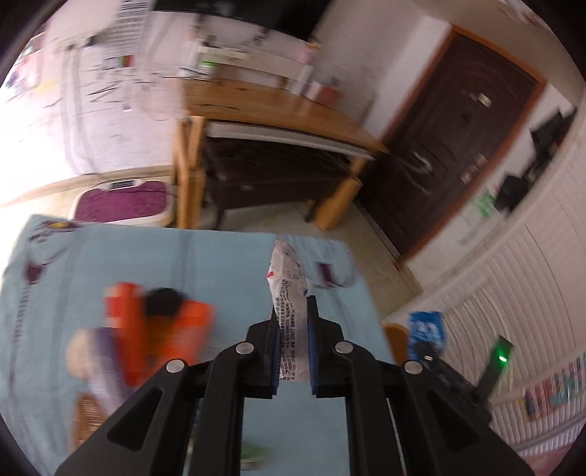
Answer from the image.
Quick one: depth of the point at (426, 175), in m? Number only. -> 1.45
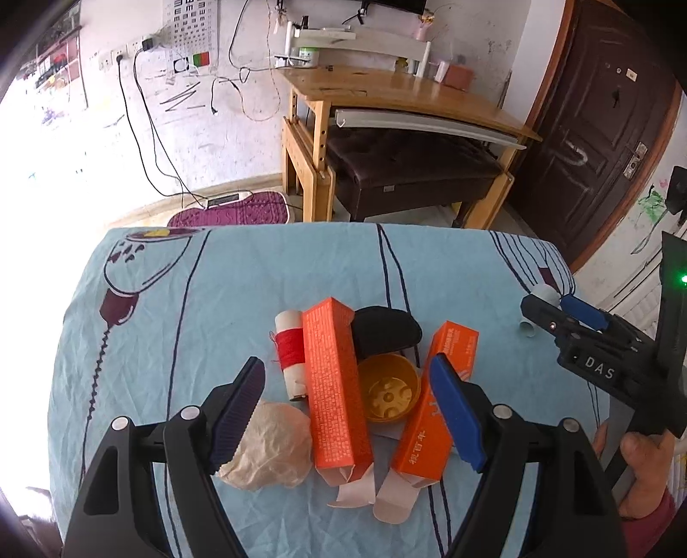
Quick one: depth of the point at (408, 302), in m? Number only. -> 0.20
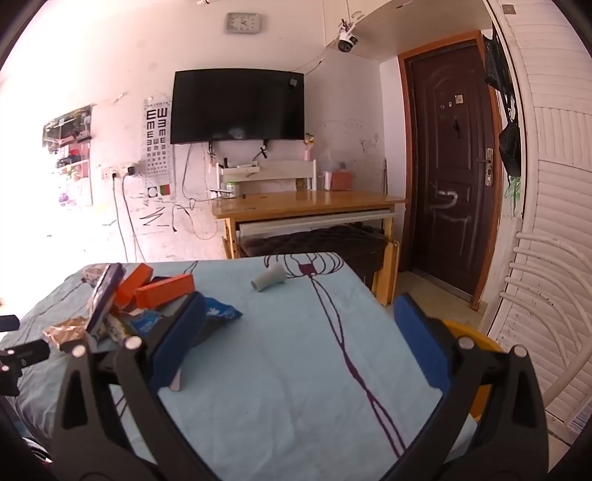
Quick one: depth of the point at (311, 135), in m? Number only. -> 1.63
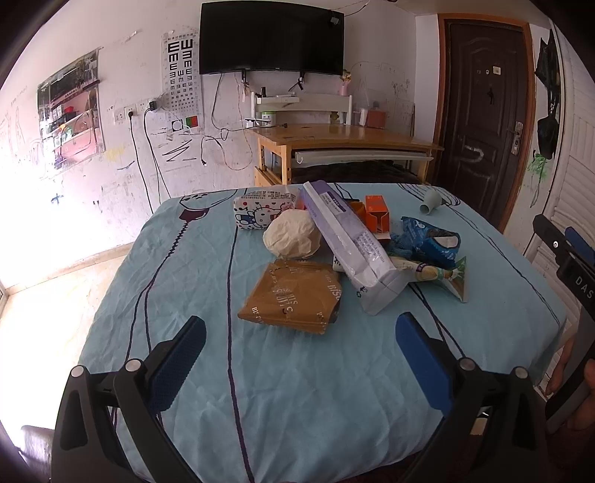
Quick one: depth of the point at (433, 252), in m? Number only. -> 0.19
